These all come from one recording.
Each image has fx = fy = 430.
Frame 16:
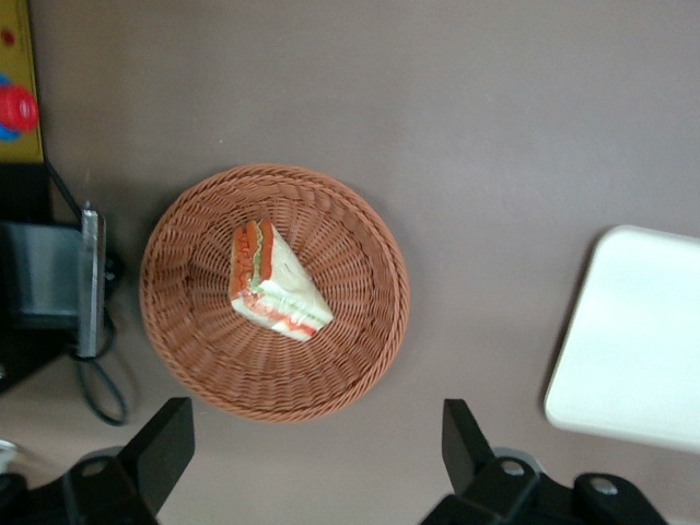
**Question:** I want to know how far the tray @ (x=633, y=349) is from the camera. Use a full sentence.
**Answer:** Seen from the camera, the tray @ (x=633, y=349) lies at a depth of 54.3 cm.

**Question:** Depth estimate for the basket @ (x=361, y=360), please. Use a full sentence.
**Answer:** Looking through the camera, the basket @ (x=361, y=360) is about 50.4 cm away.

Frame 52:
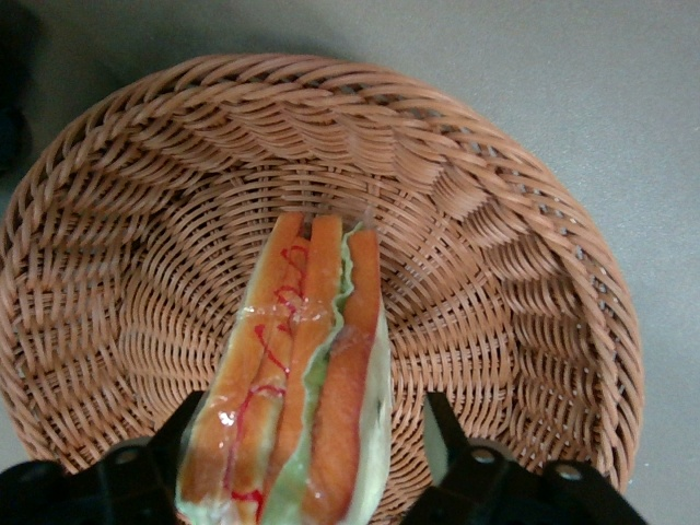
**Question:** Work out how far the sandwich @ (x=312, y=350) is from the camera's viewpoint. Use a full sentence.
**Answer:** The sandwich @ (x=312, y=350) lies at roughly 13.1 cm from the camera.

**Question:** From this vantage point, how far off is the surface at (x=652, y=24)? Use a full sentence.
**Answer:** Looking through the camera, the surface at (x=652, y=24) is about 17.2 cm away.

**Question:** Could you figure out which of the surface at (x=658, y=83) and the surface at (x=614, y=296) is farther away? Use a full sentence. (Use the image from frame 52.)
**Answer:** Given the surface at (x=658, y=83) and the surface at (x=614, y=296), the farther one from the lens is the surface at (x=658, y=83).

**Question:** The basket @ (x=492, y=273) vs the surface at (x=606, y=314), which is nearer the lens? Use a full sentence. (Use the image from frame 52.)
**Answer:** Of the basket @ (x=492, y=273) and the surface at (x=606, y=314), nearest the camera position is the surface at (x=606, y=314).

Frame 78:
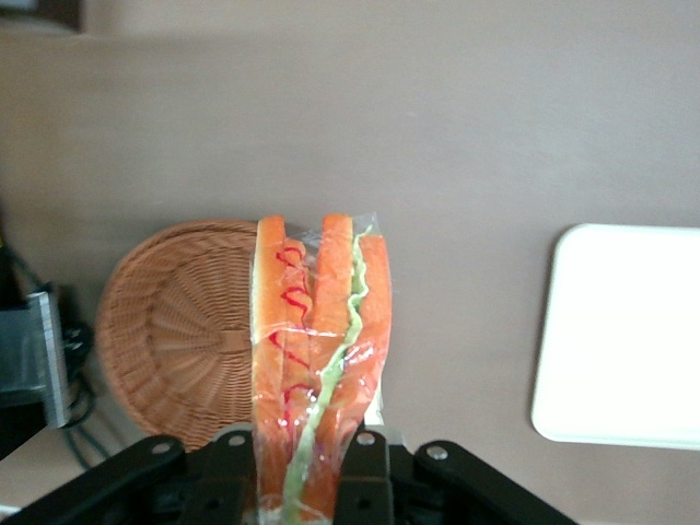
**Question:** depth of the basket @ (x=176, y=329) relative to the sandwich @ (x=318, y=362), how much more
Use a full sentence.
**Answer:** The extra depth of the basket @ (x=176, y=329) over the sandwich @ (x=318, y=362) is 39.0 cm.

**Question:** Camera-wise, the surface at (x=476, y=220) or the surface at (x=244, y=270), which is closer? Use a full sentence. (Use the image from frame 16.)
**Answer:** Looking at the surface at (x=476, y=220) and the surface at (x=244, y=270), the camera sits closer to the surface at (x=244, y=270).

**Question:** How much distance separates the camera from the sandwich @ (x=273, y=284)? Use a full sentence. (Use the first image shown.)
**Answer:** Measured from the camera, the sandwich @ (x=273, y=284) is 38.2 cm away.

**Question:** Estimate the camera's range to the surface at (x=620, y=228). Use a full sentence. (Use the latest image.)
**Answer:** The range from the camera to the surface at (x=620, y=228) is 47.0 cm.

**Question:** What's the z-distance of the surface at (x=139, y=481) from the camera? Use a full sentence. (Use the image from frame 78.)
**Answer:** The camera sees the surface at (x=139, y=481) at a depth of 9.9 cm.

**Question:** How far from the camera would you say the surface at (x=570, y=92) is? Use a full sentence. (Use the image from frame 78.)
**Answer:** In camera coordinates, the surface at (x=570, y=92) has a depth of 44.4 cm.

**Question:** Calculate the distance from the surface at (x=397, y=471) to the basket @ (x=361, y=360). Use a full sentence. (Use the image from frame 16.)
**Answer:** distance from the surface at (x=397, y=471) to the basket @ (x=361, y=360) is roughly 19.3 cm

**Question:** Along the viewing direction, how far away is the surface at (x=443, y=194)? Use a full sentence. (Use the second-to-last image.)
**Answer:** From where the picture was taken, the surface at (x=443, y=194) is about 17.9 cm away.

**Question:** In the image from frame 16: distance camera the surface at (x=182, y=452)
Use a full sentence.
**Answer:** The distance between the lens and the surface at (x=182, y=452) is 14.0 cm.

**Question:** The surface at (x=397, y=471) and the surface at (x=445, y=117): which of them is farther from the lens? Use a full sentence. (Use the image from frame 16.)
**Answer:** Of the pair the surface at (x=397, y=471) and the surface at (x=445, y=117), the one farther out is the surface at (x=397, y=471).

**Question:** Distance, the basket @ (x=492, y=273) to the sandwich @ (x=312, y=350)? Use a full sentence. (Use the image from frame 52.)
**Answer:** The distance of the basket @ (x=492, y=273) from the sandwich @ (x=312, y=350) is about 10.6 cm.

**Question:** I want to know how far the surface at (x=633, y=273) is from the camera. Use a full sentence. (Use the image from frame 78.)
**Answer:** The camera is separated from the surface at (x=633, y=273) by 48.0 cm.

